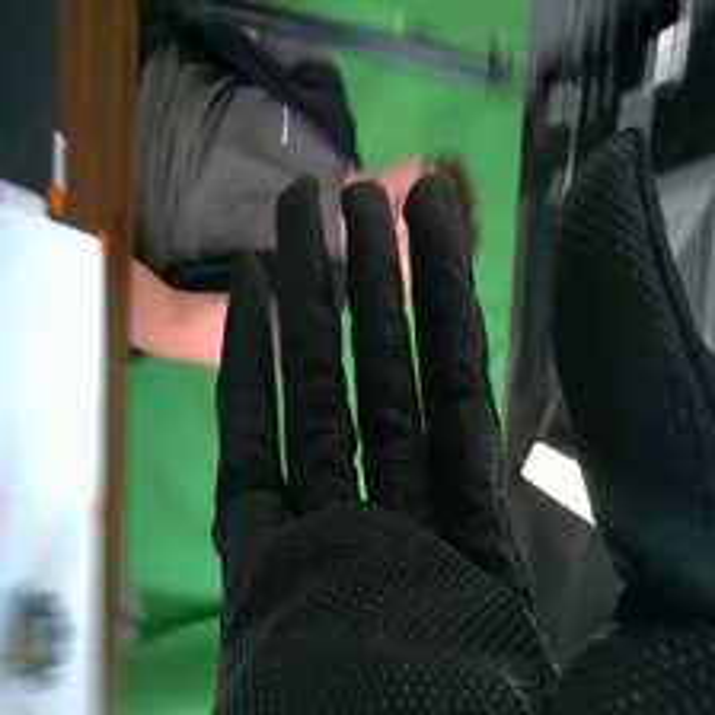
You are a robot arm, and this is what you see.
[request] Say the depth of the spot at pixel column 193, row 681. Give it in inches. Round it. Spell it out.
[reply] Fifty-four inches.
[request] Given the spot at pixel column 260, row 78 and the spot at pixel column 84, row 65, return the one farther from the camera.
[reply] The spot at pixel column 260, row 78.
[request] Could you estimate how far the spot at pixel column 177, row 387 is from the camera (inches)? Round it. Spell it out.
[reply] Fifty-three inches.
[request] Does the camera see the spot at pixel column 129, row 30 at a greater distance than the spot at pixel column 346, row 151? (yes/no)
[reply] No.
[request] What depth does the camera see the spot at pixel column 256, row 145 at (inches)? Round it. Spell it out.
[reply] Thirty-two inches.
